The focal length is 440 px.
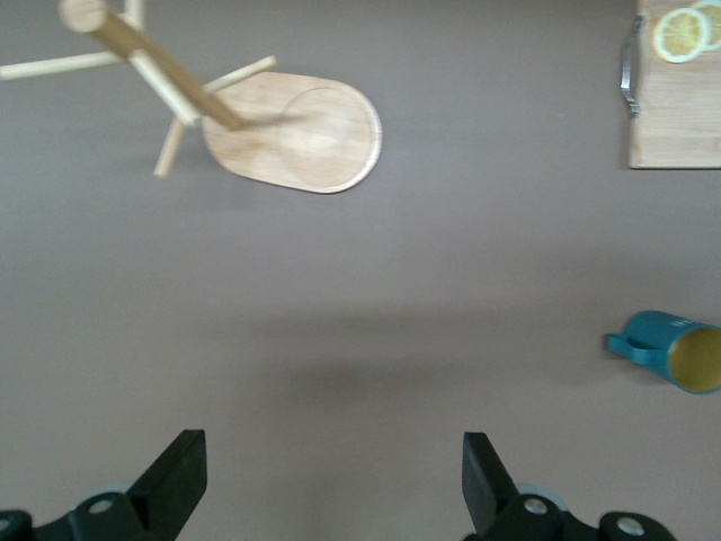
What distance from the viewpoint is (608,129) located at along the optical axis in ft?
1.765

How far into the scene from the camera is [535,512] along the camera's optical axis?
0.101 metres

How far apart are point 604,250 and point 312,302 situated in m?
0.382

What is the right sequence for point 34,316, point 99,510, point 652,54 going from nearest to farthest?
point 99,510 < point 652,54 < point 34,316

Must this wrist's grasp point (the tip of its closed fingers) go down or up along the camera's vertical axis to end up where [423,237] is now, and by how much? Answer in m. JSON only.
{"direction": "up", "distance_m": 0.111}

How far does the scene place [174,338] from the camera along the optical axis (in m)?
0.576

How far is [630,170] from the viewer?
0.545 metres

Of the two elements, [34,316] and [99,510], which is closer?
[99,510]

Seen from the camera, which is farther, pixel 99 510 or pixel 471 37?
pixel 471 37

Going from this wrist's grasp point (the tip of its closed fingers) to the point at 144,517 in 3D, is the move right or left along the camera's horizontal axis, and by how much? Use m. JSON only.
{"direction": "left", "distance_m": 0.046}

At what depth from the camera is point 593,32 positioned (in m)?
0.523

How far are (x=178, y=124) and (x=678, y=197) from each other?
591mm

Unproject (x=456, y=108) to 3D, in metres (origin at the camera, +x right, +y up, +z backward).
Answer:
(0.114, 0.205, -0.536)

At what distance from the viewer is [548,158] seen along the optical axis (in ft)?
1.782

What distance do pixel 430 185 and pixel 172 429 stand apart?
1.559 feet

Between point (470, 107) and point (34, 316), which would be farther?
point (34, 316)

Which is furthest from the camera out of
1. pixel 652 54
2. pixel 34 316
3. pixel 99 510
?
pixel 34 316

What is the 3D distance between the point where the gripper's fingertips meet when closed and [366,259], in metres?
0.406

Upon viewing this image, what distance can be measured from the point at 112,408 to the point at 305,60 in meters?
0.523

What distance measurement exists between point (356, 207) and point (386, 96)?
141 millimetres

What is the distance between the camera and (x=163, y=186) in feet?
1.807

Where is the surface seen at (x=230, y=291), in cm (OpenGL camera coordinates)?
(-17.4, -2.1, -56.7)

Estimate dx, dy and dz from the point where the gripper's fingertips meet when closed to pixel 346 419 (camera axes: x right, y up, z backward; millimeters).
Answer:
(-13, -133, -425)

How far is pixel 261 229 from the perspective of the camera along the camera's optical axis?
1.827 ft

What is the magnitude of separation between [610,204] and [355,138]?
0.332 meters

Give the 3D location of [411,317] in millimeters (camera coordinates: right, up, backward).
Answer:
(62, -55, -570)

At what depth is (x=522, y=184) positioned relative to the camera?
1.797 ft
